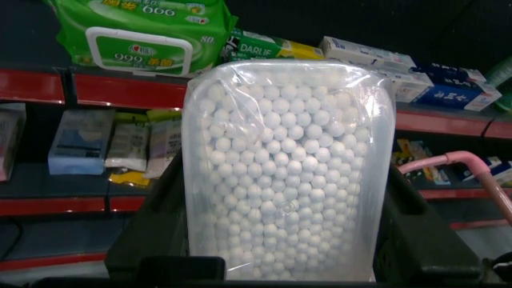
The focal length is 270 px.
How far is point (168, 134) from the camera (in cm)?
73.4
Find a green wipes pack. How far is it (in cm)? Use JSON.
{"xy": [146, 37], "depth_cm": 29.9}
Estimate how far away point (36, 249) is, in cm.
86.8
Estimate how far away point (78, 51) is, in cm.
31.8
